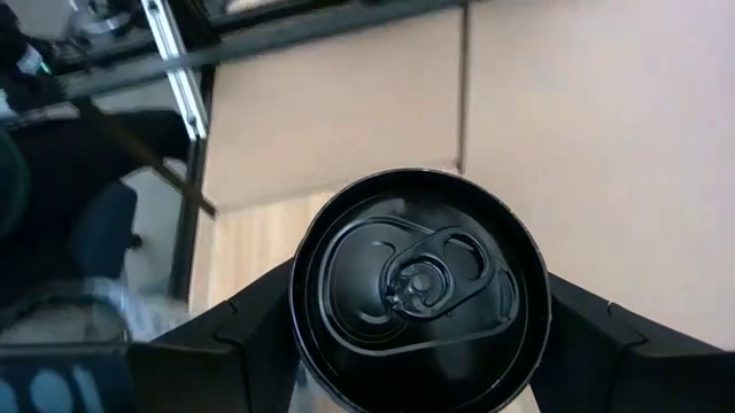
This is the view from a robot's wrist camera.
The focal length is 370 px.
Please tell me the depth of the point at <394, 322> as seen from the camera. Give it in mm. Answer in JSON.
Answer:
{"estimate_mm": 79}
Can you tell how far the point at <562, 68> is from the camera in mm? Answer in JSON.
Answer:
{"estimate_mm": 351}
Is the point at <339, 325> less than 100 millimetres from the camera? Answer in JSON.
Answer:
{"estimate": true}
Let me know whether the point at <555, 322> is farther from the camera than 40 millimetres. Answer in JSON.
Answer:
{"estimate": true}
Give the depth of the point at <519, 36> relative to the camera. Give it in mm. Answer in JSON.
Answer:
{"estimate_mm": 379}
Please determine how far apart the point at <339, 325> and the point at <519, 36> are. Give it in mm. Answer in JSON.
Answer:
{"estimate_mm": 394}
